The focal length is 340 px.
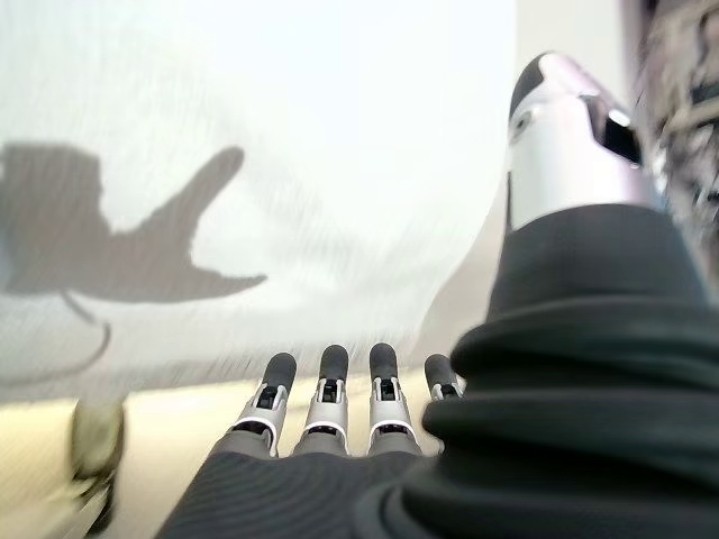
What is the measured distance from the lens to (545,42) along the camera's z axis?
0.257m

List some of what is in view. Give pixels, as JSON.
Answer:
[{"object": "duvet", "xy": [280, 135]}]

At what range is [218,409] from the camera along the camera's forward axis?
54.6 centimetres

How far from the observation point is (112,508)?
1.520ft
